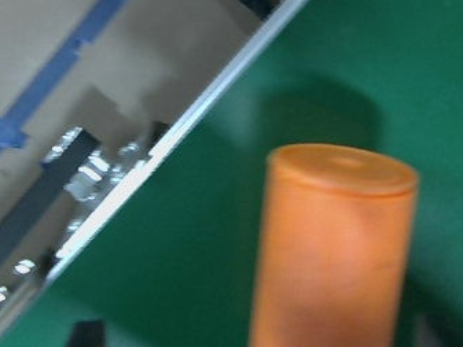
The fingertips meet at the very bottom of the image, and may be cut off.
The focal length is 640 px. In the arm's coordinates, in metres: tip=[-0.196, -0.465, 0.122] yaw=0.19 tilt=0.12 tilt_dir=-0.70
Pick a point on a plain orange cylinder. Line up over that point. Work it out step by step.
Plain orange cylinder: pixel (340, 202)
Going straight down, the gripper lands at: (230, 239)
Error right in the picture: about 0.029 m
Error up in the picture: about 0.025 m
Picture right, in the arm's axes = (cos(yaw), sin(yaw)) = (cos(0.19), sin(0.19)) = (0.982, 0.189)
Picture up, in the arm's axes = (-sin(yaw), cos(yaw)) = (-0.189, 0.982)
Move = error right * picture right + error up * picture up = 0.029 * (0.982, 0.189) + 0.025 * (-0.189, 0.982) = (0.024, 0.030) m
Target = tip + move = (-0.196, -0.465) + (0.024, 0.030) = (-0.172, -0.435) m
Length of the move = sqrt(0.024^2 + 0.030^2) = 0.038 m
Lined up already (within 0.02 m)? 0.038 >= 0.02, so no
